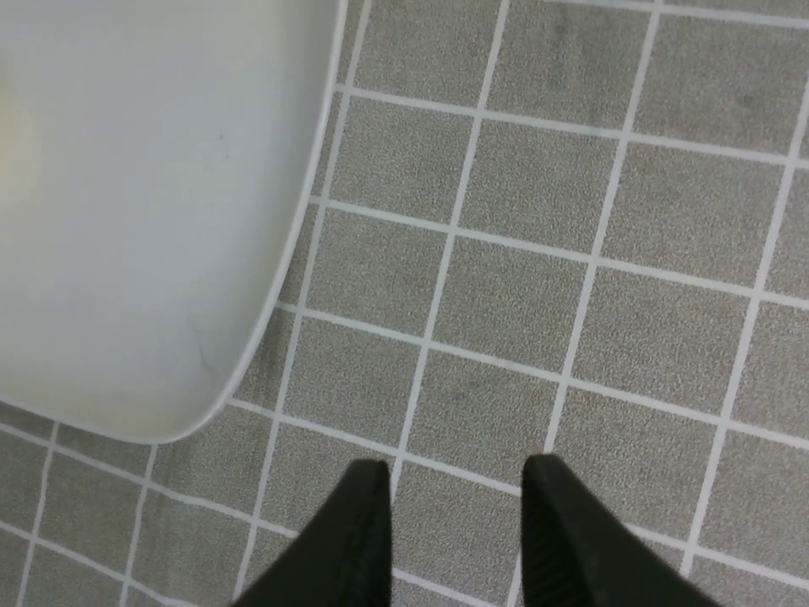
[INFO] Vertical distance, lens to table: 0.247 metres
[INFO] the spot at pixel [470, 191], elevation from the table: 0.000 metres
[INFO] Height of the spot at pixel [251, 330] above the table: 0.019 metres
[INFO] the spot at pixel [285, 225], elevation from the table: 0.017 metres
